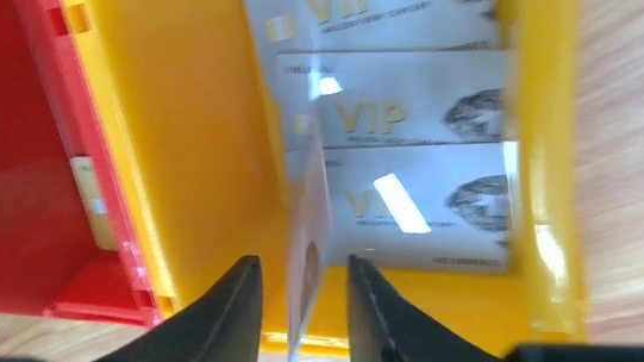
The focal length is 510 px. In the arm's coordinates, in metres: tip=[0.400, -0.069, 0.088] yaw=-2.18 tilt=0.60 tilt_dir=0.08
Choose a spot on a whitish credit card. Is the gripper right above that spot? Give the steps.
Whitish credit card: at (418, 197)
Where the gripper would land: (356, 188)
Offset right in the picture ≈ 0.024 m
Offset up in the picture ≈ 0.000 m
Picture right, in the arm's axes = (cos(yaw), sin(yaw)) = (cos(-2.18), sin(-2.18)) = (-0.572, -0.820)
Picture up, in the arm's axes = (-sin(yaw), cos(yaw)) = (0.820, -0.572)
Move = offset right × picture right + offset up × picture up = 0.024 × (-0.572, -0.820) + 0.000 × (0.820, -0.572) = (-0.014, -0.020) m
Target = tip + move = (0.400, -0.069) + (-0.014, -0.020) = (0.386, -0.089) m
Distance to move = √((-0.014)² + (-0.020)²) = 0.024 m
Lined up (within 0.02 m)? 0.024 ≥ 0.02, so no
